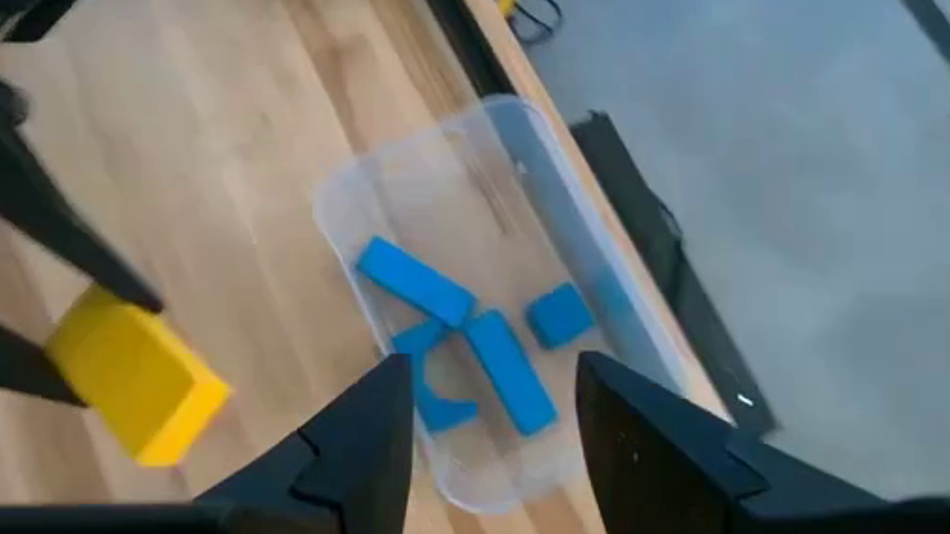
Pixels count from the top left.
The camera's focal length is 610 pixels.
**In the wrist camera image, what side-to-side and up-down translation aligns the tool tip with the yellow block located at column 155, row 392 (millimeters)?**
left 93 mm / down 37 mm

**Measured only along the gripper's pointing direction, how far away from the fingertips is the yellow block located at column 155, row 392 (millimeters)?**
about 54 mm

